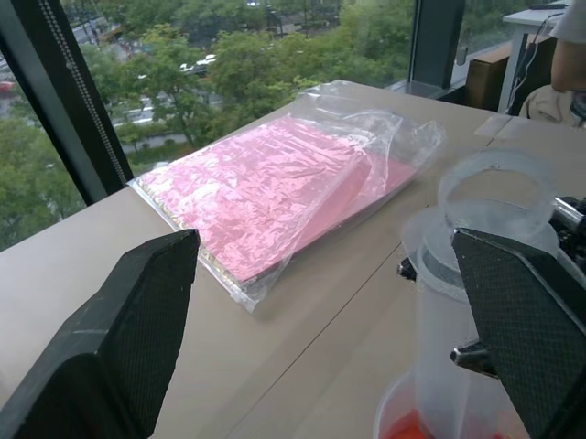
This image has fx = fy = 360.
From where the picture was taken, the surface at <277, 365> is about 297 millimetres away.
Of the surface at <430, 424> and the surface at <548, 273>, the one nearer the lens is the surface at <548, 273>.
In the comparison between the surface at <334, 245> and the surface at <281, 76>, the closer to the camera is the surface at <334, 245>.
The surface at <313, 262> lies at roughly 381 millimetres from the camera.
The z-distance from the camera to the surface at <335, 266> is 375 millimetres.
